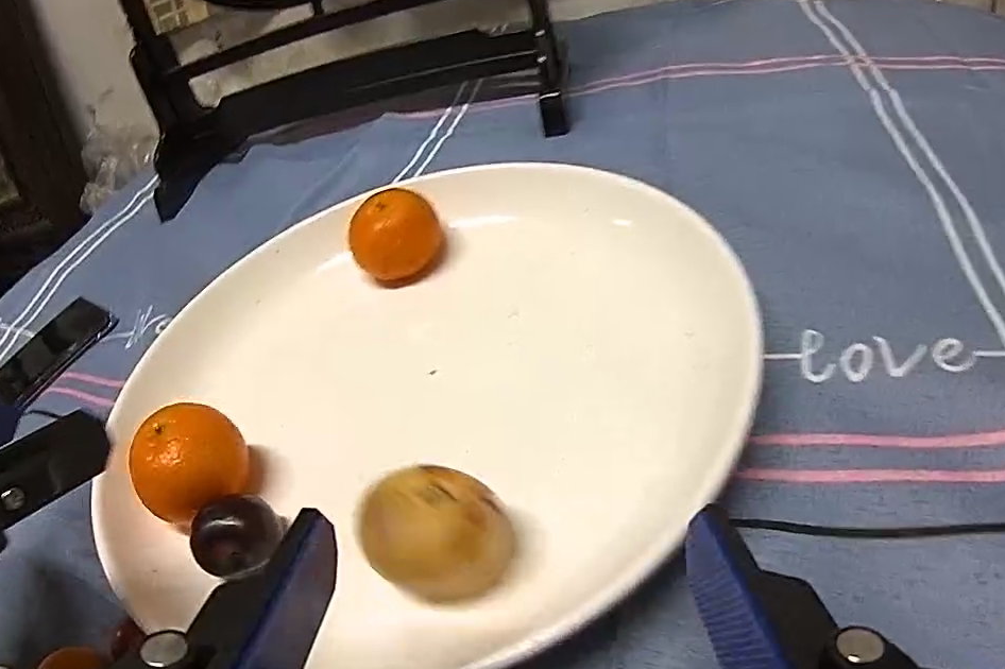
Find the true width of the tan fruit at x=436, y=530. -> 3.9cm
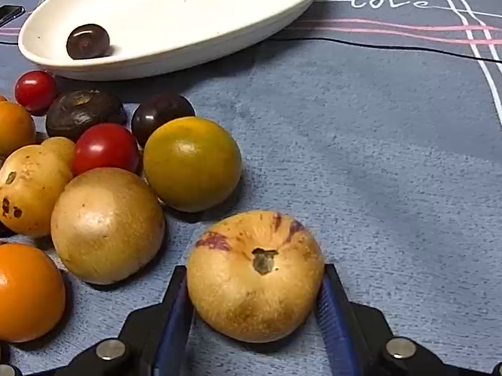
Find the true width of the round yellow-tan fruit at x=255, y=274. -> 3.9cm
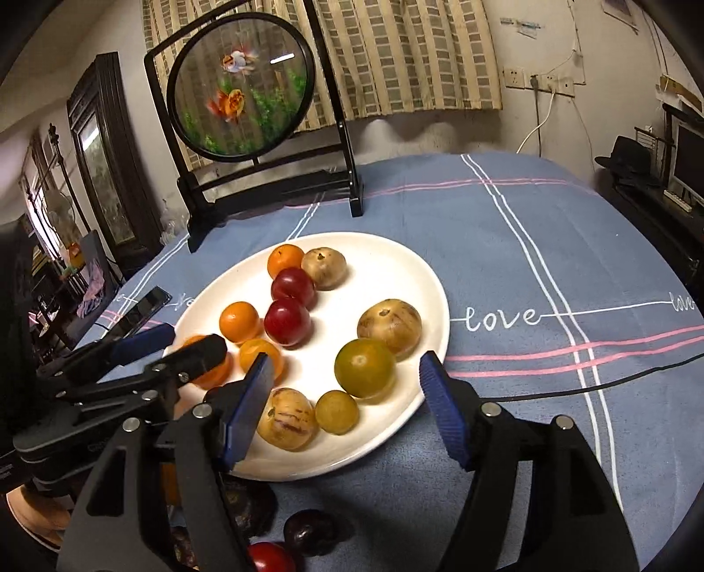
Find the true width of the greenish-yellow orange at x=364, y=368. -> 3.5cm
